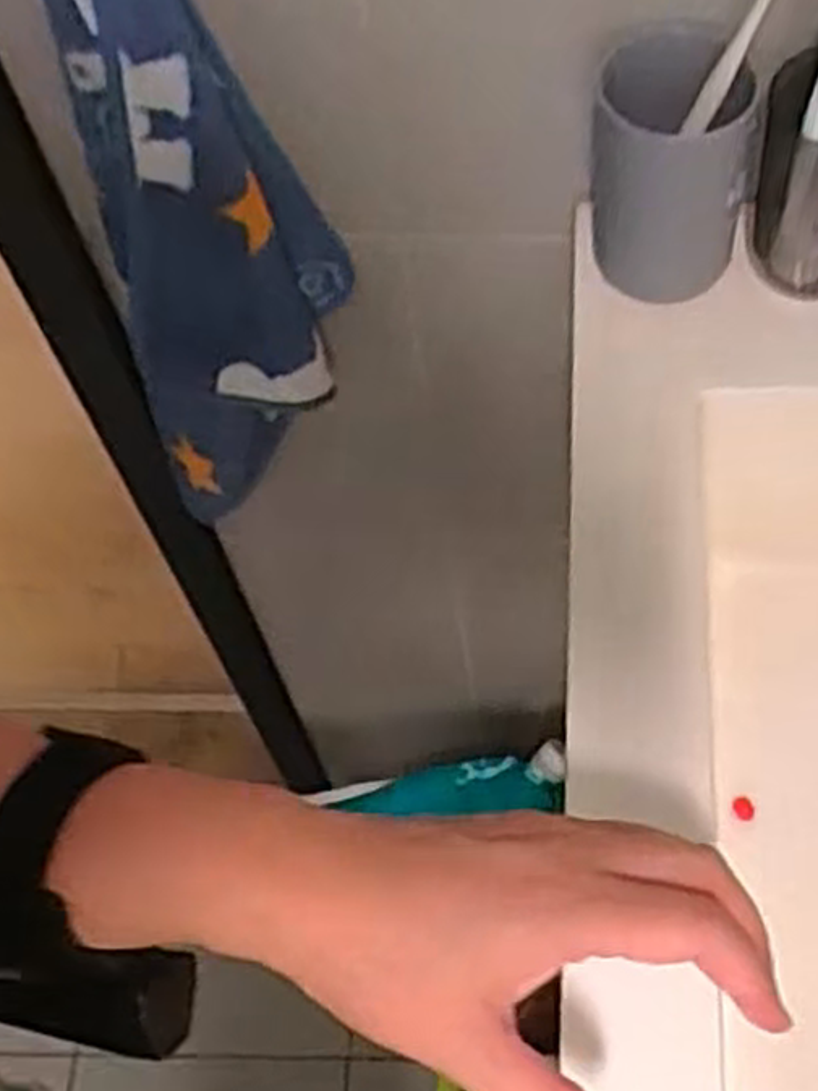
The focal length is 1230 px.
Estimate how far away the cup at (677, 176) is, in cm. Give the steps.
Endpoints: (687, 24), (647, 304)
Actual span ≈ 13.8 cm
Apparent span = sqrt((687 - 647)^2 + (304 - 24)^2) = 283 px
Depth = focal length * actual span / apparent span = 1230 * 13.8 / 283 = 60.0 cm
